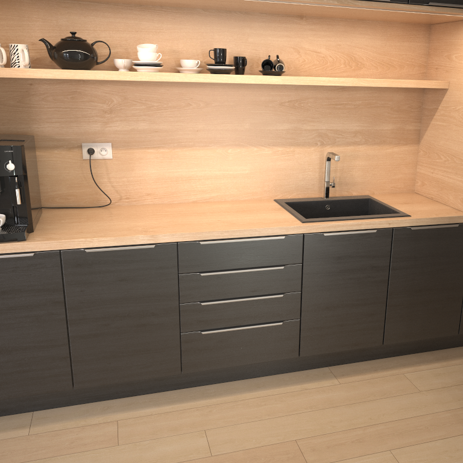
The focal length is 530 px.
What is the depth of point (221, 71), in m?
2.73
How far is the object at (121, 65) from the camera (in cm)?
265.5
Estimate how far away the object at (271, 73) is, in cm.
285.1
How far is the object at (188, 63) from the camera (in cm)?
276.8
